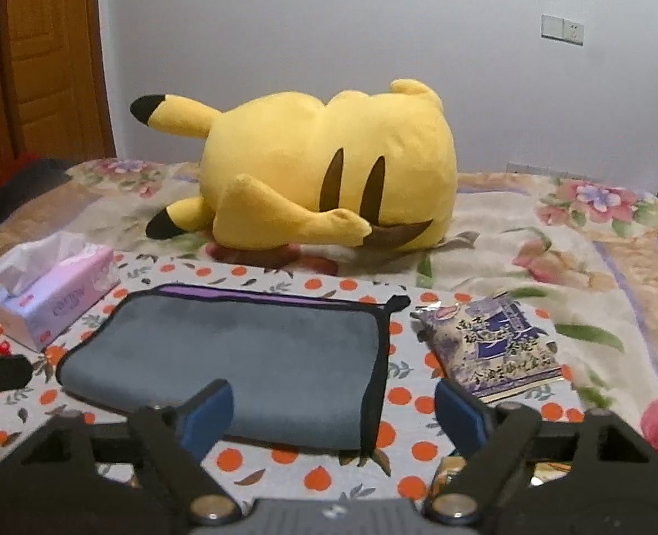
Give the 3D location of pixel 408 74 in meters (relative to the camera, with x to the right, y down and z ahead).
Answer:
(0.295, -0.732, 1.420)

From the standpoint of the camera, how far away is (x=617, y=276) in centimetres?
52.7

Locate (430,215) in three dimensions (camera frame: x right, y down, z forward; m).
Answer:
(0.136, -0.070, 0.538)

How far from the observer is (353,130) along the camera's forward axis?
536 mm

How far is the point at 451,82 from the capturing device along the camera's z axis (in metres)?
1.393

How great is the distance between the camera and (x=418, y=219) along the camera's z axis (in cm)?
53.5

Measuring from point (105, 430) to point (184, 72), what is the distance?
1863 millimetres

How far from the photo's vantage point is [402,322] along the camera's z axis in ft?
1.413

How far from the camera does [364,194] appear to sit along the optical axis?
0.532m

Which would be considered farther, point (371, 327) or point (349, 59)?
point (349, 59)

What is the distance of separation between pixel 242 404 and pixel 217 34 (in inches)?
65.06

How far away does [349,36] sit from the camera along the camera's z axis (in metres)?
1.394

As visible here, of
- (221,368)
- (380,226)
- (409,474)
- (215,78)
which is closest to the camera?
(409,474)

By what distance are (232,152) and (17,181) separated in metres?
0.617

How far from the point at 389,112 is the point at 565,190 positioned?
0.487m

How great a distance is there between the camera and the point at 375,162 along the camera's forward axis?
20.40 inches

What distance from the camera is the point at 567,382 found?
1.106ft

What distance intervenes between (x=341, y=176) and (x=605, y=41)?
4.590ft

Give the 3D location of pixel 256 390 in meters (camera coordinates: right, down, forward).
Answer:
(-0.060, 0.100, 0.325)

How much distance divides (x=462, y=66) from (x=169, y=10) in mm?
1256

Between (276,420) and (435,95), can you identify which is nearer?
(276,420)

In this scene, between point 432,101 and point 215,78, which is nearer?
point 432,101

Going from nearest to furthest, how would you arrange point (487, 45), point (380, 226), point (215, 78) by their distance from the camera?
point (380, 226)
point (487, 45)
point (215, 78)
